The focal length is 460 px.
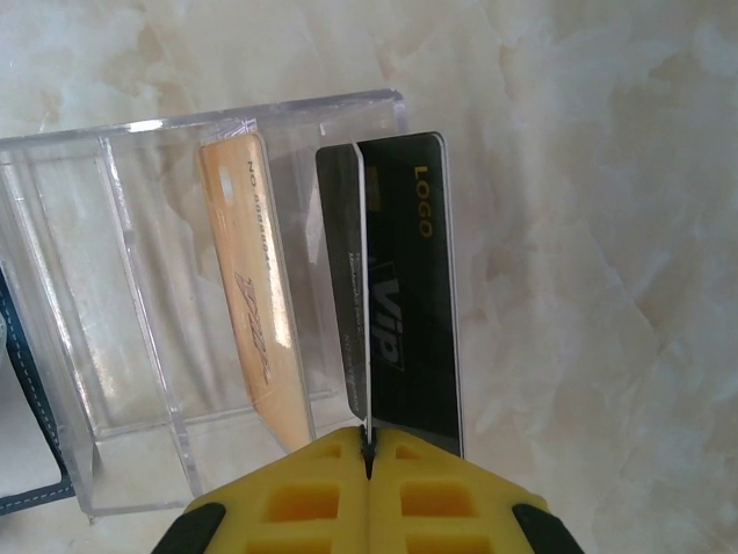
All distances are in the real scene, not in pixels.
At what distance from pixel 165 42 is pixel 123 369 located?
11.3 cm

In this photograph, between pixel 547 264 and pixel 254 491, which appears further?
pixel 547 264

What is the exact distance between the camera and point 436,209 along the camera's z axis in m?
0.093

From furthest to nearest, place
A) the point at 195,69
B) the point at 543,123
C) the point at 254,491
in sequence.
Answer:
the point at 543,123, the point at 195,69, the point at 254,491

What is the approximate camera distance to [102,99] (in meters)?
0.143

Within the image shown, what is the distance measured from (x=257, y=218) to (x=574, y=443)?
7.51 inches

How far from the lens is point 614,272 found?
7.73 inches

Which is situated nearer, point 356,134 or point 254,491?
point 254,491

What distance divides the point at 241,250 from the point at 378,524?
0.261 ft

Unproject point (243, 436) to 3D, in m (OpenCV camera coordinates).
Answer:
(-0.050, 0.063, 0.180)

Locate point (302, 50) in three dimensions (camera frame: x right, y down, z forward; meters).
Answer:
(-0.022, -0.075, 0.151)

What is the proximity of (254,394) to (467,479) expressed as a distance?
0.309 ft

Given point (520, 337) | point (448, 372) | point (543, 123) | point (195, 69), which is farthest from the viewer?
point (520, 337)

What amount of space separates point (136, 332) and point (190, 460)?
56 mm

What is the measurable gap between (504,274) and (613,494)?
0.451ft

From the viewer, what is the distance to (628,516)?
23.4 cm

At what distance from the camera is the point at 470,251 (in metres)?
0.181

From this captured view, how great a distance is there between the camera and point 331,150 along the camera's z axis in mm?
119

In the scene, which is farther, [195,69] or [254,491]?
[195,69]

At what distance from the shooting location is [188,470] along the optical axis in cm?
18.0

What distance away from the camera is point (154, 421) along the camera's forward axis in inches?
6.75

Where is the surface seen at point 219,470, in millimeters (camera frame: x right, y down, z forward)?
(-60, 78, 182)

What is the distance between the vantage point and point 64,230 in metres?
0.150
